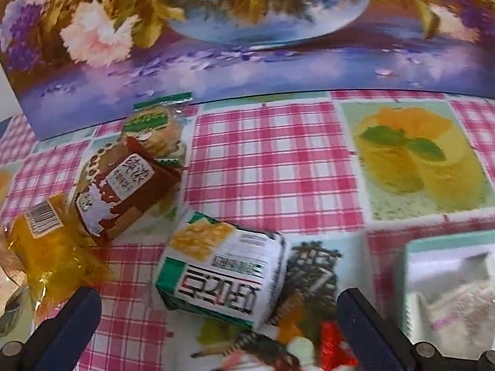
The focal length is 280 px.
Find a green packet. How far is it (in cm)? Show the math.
Location: (222, 270)
Edges: (162, 255), (282, 286)
Size in pixels = √((282 − 162)² + (286 − 255)²) = 124 px
Physical size ≈ 6.8 cm
Depth = focal length × physical size / size in pixels = 280 × 6.8 / 124 = 15.4 cm
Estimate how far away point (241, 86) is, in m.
0.24
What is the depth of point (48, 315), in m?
0.19
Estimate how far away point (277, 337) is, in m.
0.14
